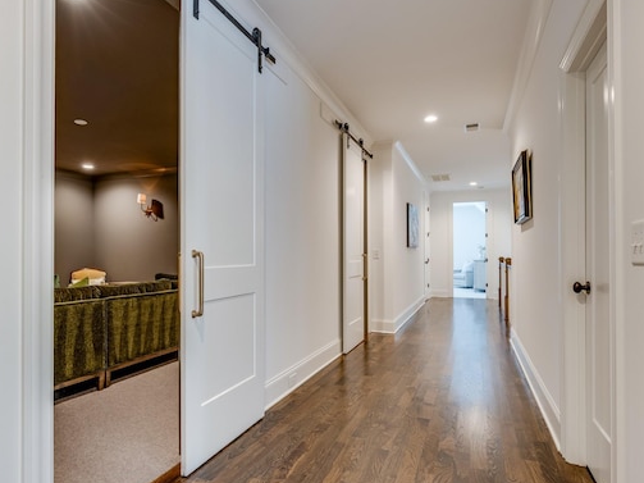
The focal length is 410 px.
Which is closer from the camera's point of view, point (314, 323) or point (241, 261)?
point (241, 261)

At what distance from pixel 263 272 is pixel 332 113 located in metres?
2.05

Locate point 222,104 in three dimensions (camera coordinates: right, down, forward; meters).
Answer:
(-0.54, -0.73, 2.15)

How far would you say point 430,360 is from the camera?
4.01m

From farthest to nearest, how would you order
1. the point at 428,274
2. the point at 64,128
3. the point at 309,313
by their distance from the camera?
the point at 428,274
the point at 64,128
the point at 309,313

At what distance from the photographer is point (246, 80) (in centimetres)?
239

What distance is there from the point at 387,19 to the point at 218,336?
7.36ft

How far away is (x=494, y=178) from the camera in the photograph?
8.52 m

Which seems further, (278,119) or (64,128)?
(64,128)

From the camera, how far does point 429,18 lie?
2714 millimetres

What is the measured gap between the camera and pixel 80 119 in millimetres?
4422

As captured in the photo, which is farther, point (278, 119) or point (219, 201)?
point (278, 119)

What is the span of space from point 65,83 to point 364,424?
12.0 feet

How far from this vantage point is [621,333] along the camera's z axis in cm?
130

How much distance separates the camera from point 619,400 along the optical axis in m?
1.31

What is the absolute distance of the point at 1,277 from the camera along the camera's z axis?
3.67 ft

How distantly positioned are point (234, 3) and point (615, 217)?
213cm

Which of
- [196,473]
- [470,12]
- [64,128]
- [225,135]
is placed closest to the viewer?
[196,473]

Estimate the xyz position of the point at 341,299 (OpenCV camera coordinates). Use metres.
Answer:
(0.19, 0.59, 4.21)

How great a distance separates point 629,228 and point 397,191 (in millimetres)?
4619

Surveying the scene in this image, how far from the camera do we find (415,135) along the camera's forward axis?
537cm

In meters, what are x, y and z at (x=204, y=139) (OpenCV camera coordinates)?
(-0.59, -0.51, 2.00)

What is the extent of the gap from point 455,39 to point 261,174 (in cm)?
170
